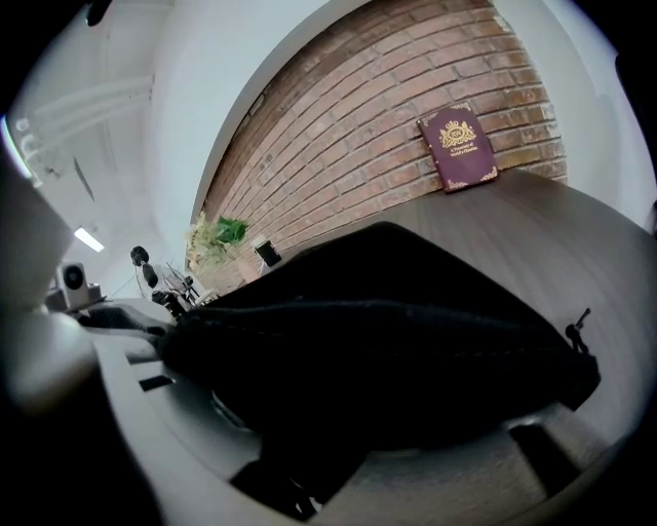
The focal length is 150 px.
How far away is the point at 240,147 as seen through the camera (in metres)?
0.656

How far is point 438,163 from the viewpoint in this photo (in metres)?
0.327

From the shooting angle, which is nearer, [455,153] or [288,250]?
[455,153]

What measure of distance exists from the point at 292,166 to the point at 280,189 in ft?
0.443

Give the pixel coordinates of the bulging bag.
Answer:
[389,329]

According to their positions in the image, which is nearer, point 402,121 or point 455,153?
point 455,153

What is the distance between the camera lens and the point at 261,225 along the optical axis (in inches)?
36.27

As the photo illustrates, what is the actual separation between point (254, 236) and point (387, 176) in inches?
36.42

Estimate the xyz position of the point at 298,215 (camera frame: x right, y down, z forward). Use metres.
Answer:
(-0.150, -0.209, 0.741)

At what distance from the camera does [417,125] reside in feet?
1.076

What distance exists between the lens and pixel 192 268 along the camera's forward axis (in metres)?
0.448

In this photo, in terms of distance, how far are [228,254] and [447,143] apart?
771 mm

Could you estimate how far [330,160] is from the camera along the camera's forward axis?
1.732ft

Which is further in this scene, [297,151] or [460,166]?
[297,151]

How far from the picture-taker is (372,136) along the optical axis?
0.419 meters

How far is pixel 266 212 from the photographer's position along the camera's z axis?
0.834 m

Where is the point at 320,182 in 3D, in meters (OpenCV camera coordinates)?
(-0.032, -0.307, 0.594)

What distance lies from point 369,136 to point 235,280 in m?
1.958
